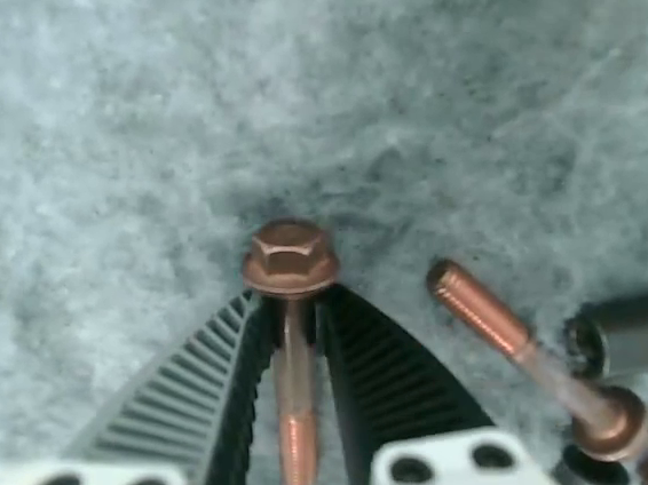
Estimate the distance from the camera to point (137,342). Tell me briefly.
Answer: Estimated at 130 millimetres.
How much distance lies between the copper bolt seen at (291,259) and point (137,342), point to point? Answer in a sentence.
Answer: That's roughly 50 millimetres.
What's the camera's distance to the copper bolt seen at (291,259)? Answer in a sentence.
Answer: The depth is 108 millimetres.
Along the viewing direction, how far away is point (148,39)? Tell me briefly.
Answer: Depth: 102 millimetres.
